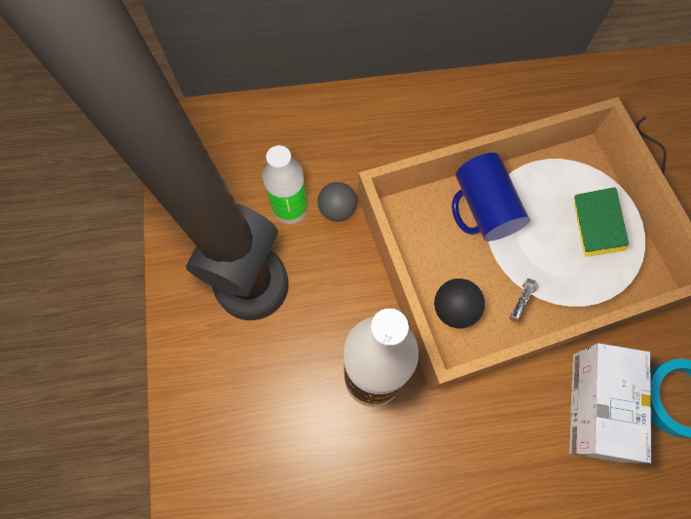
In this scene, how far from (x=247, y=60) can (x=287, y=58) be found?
85 mm

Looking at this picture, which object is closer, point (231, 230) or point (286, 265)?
point (231, 230)

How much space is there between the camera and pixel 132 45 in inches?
12.99

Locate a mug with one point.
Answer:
[489,199]

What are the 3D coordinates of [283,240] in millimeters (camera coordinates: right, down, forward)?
(-89, -28, 792)

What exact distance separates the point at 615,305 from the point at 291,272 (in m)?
0.459

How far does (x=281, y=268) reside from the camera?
74.0cm

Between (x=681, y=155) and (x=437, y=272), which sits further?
(x=681, y=155)

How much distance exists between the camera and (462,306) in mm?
688

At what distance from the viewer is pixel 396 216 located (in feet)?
2.628

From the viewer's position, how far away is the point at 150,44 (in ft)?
5.634

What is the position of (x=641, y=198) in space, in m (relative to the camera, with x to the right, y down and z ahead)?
(0.431, -0.089, 0.782)

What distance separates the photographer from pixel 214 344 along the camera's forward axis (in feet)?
2.428

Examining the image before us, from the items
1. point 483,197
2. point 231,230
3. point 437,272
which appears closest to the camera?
point 231,230

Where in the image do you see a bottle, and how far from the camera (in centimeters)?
[380, 357], 49.2 centimeters

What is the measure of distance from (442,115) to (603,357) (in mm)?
439

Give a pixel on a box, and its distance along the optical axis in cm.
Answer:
(611,404), 63.3 cm

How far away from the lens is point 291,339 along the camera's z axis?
74.2 centimetres

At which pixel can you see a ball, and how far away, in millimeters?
[459,303], 689 millimeters

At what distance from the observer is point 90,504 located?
1.268 metres

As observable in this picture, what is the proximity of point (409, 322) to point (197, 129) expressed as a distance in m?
0.445
